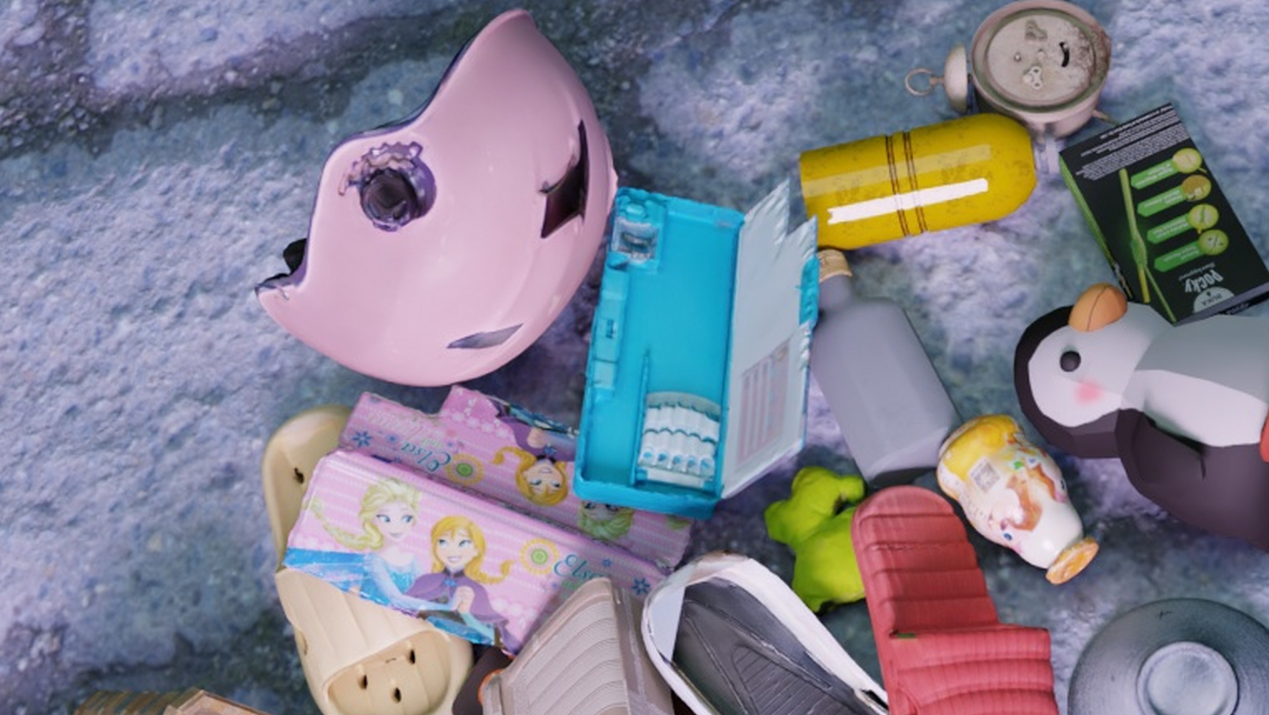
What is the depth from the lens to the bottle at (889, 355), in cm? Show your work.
Edges: (820, 251), (928, 470)
True size across the line of sight ≈ 15.7 cm
Size in the image = √((928 − 820)² + (470 − 251)²) = 244 px
Focal length ≈ 1530 px
Depth = focal length × true size ÷ size in the image = 1530 × 15.7 ÷ 244 = 98.4 cm
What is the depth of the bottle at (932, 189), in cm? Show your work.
Edges: (805, 209), (1036, 157)
True size across the line of sight ≈ 15.6 cm
Size in the image = √((1036 − 805)² + (209 − 157)²) = 237 px
Depth = focal length × true size ÷ size in the image = 1530 × 15.6 ÷ 237 = 100.7 cm
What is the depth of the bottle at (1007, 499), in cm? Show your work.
Edges: (952, 432), (1086, 566)
True size across the line of sight ≈ 11.5 cm
Size in the image = √((1086 − 952)² + (566 − 432)²) = 190 px
Depth = focal length × true size ÷ size in the image = 1530 × 11.5 ÷ 190 = 92.6 cm
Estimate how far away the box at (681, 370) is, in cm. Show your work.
Edges: (719, 206), (681, 515)
True size across the line of sight ≈ 20.0 cm
Size in the image = √((719 − 681)² + (515 − 206)²) = 311 px
Depth = focal length × true size ÷ size in the image = 1530 × 20.0 ÷ 311 = 98.4 cm
